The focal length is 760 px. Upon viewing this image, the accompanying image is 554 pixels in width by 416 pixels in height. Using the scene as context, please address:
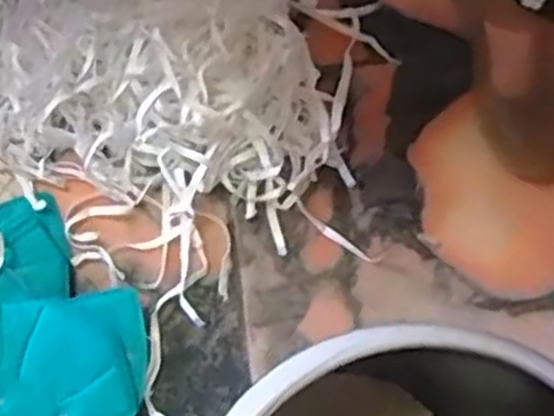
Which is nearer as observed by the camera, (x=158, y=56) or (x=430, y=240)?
(x=158, y=56)

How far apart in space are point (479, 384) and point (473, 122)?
219 millimetres

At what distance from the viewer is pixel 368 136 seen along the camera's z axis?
686mm

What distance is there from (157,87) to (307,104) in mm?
131

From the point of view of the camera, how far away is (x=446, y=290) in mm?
674

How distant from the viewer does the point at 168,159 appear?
63.0 centimetres

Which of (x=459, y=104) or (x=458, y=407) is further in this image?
(x=459, y=104)

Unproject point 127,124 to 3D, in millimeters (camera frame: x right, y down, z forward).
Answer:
(-125, -70, 625)

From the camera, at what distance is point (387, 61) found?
69.5 centimetres

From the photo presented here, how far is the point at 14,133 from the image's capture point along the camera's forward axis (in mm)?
626

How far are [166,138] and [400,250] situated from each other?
22.0cm

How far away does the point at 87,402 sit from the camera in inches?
23.20

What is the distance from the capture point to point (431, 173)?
682mm

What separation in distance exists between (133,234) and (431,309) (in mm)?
257

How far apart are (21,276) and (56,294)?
0.106 feet

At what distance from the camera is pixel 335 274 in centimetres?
66.3

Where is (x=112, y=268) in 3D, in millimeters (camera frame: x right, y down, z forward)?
(-136, 50, 622)

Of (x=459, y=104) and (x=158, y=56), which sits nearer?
(x=158, y=56)

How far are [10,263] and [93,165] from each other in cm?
10.7

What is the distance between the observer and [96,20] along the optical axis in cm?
61.0

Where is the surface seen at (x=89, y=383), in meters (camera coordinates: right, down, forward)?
(-0.146, 0.137, 0.588)
